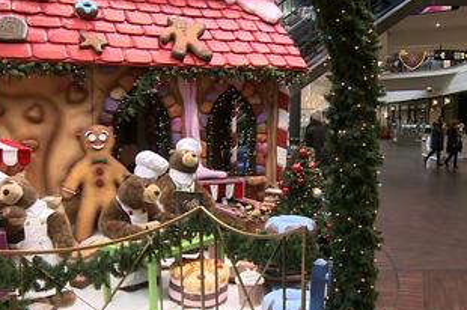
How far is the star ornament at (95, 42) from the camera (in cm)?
620.3
